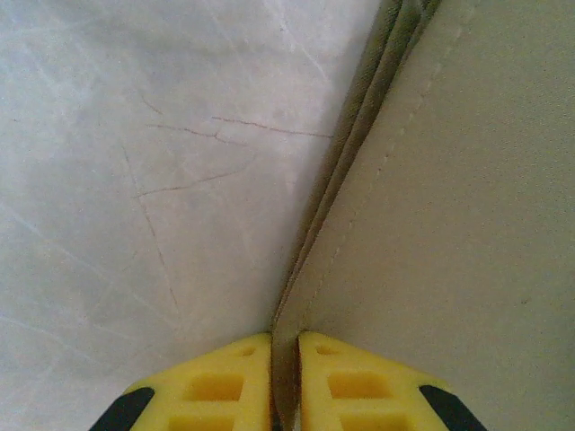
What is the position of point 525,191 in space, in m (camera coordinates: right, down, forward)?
(0.063, -0.006, 0.090)

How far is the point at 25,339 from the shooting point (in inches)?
2.80

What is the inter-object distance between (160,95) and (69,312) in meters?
0.048

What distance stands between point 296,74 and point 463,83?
0.119 ft

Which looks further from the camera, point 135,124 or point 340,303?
point 340,303

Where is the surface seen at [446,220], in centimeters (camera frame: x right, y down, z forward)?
(4.1, 0.1, 8.7)

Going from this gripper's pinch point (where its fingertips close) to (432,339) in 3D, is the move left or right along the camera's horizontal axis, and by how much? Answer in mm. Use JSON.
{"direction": "right", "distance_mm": 44}

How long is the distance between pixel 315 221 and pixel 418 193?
0.084 ft

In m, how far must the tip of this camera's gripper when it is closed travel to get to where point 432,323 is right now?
0.044

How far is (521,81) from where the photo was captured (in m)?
0.076

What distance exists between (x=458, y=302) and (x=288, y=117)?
0.243 ft

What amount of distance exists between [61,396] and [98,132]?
0.203 ft

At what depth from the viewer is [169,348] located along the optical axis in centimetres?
8.2

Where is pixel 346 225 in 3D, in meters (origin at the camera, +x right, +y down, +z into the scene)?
(0.014, 0.002, 0.077)

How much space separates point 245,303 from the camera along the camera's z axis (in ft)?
0.273

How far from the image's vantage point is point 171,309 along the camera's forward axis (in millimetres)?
78

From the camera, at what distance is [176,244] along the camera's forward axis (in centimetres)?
7.2

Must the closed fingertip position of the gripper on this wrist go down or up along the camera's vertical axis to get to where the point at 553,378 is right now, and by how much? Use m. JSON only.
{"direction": "down", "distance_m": 0.030}

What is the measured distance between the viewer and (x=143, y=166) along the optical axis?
6.4 centimetres

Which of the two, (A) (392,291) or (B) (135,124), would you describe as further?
(A) (392,291)

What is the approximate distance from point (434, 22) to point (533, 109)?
3.5 centimetres

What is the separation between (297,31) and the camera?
62 mm

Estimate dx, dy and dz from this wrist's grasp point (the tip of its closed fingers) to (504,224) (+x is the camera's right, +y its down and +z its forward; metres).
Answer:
(0.058, -0.033, 0.001)

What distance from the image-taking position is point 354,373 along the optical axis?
0.070 meters
